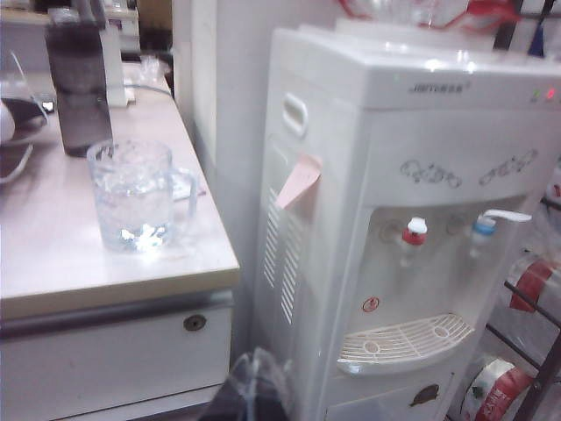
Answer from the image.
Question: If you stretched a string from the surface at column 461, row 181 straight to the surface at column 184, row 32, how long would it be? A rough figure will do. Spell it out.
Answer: Six hundred fifty-six millimetres.

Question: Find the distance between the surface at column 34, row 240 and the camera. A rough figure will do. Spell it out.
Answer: Four hundred ten millimetres.

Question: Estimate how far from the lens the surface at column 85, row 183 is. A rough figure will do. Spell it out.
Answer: Five hundred twenty-seven millimetres.

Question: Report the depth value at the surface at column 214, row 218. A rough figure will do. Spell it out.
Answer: Four hundred seventy-nine millimetres.

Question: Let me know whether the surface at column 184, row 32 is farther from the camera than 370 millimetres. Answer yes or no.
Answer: Yes.

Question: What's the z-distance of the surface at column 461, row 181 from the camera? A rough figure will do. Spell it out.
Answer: Four hundred forty-six millimetres.

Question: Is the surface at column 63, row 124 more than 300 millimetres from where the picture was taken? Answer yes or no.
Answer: Yes.

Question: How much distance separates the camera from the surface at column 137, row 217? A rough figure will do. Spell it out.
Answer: Three hundred ninety-six millimetres.

